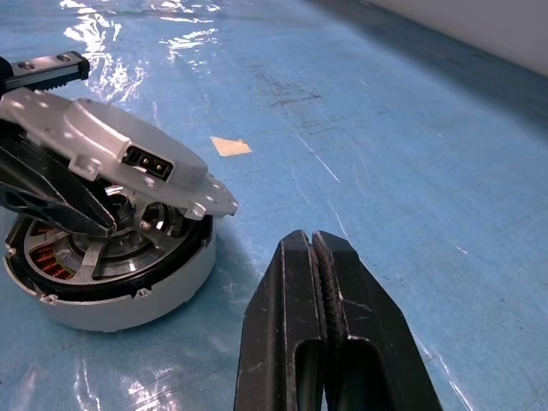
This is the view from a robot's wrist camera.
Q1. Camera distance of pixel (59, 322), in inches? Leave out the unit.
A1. 5.8

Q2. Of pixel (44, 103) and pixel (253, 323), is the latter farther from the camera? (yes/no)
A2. no

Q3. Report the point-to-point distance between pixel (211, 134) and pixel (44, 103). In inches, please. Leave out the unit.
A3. 6.6

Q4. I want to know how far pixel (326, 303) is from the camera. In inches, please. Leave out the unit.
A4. 2.8

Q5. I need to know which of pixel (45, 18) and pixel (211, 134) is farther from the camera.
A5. pixel (45, 18)

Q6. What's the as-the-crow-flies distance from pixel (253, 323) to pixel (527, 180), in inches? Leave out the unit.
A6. 12.0

